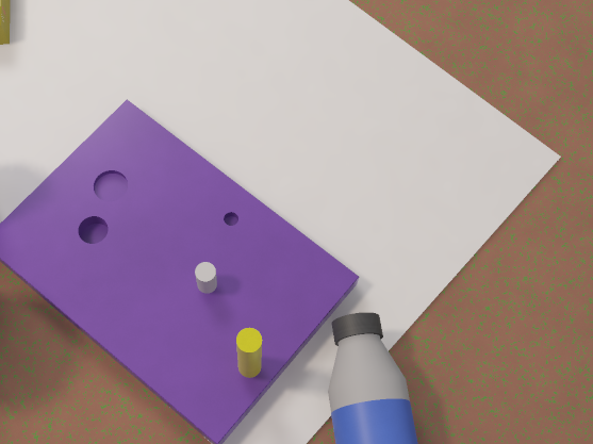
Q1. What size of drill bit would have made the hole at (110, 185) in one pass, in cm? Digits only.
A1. 2.3

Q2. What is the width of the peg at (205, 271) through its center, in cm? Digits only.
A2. 1.3

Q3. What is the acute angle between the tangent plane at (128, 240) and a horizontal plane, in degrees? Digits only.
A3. 0

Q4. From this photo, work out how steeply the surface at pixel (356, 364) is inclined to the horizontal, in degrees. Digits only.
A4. 30

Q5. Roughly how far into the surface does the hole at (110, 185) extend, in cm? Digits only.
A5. 0.5

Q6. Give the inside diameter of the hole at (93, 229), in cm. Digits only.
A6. 2.0

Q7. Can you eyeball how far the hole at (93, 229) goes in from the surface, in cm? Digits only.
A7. 1.2

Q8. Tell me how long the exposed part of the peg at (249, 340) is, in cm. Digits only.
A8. 6.1

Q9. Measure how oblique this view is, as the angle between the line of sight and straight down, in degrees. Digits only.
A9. 23

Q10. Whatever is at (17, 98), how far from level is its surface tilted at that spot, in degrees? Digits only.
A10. 0

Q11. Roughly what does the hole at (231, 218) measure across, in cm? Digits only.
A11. 1.0

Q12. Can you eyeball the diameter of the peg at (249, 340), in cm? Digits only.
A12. 1.4

